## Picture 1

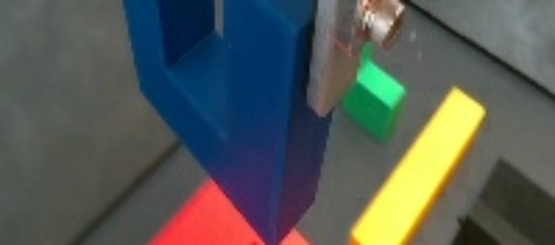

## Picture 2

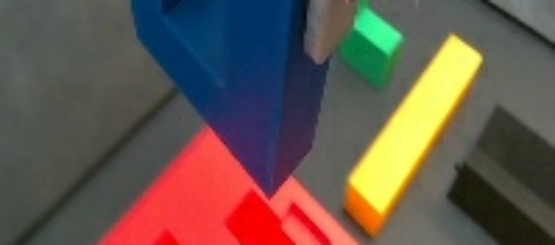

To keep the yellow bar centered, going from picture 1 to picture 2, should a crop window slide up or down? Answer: up
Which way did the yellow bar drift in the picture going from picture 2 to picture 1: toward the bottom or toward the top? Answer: toward the bottom
